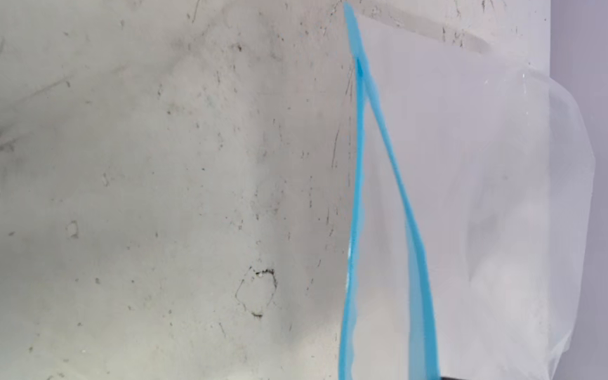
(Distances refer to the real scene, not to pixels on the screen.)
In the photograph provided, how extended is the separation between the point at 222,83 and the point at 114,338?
96 mm

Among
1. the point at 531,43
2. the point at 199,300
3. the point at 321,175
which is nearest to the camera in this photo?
the point at 199,300

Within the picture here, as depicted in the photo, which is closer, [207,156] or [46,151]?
[46,151]

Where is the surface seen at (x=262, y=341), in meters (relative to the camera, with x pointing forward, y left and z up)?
(0.192, 0.018, -0.060)

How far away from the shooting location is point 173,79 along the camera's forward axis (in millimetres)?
164

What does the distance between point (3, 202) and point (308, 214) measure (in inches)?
5.28

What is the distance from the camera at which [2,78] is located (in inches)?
4.67

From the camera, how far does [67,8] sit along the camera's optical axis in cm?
13.5

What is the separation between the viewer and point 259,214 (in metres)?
0.20

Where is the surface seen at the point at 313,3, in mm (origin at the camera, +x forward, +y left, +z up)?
(234, -2, 78)

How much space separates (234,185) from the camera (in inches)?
7.27

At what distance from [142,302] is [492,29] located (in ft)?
1.33

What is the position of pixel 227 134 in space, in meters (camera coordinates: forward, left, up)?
(0.183, 0.030, 0.019)

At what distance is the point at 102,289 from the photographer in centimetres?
13.6

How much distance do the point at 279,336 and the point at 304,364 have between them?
23 millimetres

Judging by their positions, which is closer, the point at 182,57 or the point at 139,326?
the point at 139,326

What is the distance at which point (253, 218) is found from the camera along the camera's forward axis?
192 mm

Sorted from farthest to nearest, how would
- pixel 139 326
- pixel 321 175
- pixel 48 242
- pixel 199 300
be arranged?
pixel 321 175
pixel 199 300
pixel 139 326
pixel 48 242

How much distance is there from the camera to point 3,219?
11.5cm

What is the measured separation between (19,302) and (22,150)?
3.8 centimetres

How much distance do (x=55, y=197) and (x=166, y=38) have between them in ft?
0.21

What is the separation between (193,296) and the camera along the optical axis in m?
0.16

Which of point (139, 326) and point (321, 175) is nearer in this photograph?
point (139, 326)
